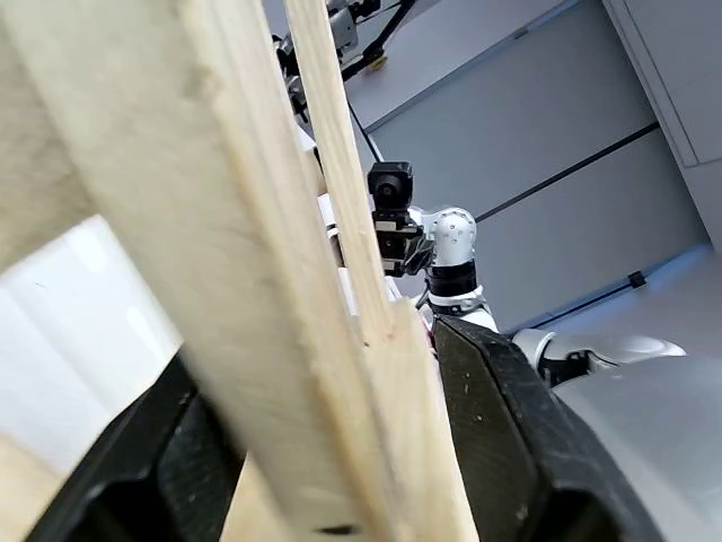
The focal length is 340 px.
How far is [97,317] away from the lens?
7.63 inches

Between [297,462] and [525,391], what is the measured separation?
43mm

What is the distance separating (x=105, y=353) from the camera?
0.189 m

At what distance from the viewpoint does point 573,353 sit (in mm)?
318

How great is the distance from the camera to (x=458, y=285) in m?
0.448

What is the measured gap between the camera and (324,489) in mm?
63

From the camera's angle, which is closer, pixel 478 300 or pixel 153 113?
pixel 153 113

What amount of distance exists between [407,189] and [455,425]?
286mm

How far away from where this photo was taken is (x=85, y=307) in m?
0.190

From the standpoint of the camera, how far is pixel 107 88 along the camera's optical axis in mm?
43

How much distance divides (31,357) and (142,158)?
168mm

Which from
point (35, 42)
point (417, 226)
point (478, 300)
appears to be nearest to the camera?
point (35, 42)

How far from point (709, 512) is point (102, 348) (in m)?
0.287

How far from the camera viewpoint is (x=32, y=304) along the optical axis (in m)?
0.165

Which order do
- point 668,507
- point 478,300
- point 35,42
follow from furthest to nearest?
point 478,300 > point 668,507 > point 35,42

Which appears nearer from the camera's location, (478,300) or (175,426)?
(175,426)

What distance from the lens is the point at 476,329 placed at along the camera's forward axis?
0.261 ft

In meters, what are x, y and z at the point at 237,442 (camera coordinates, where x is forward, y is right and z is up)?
(0.063, -0.022, -0.027)

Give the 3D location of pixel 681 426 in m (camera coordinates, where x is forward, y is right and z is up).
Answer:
(0.167, 0.158, -0.064)

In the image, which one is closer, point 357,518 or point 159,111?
point 159,111

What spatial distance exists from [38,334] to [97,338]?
28mm

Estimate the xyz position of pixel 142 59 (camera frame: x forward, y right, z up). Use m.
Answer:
(0.042, -0.027, 0.029)
